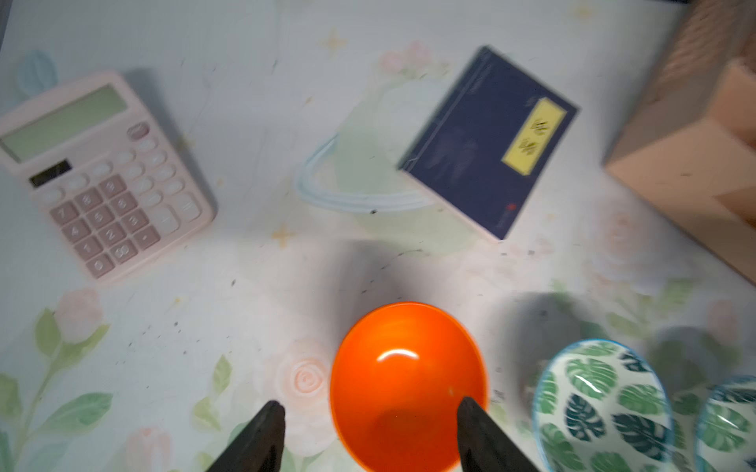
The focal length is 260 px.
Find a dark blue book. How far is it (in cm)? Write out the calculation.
Position in the image: (478, 154)
Edges: (439, 106), (539, 175)
Size in pixels = √((539 - 439)² + (175 - 106)²) = 121 px
Physical size ≈ 13.3 cm
Depth = focal length × physical size / size in pixels = 260 × 13.3 / 121 = 28.6 cm
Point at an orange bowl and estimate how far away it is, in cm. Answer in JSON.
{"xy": [408, 364], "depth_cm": 24.6}
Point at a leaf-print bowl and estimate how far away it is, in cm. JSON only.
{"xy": [602, 412], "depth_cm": 26.2}
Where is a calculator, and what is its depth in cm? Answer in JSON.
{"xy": [88, 150], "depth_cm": 23.3}
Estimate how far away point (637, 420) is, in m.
0.247
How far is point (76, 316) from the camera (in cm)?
23.8
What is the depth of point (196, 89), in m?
0.278
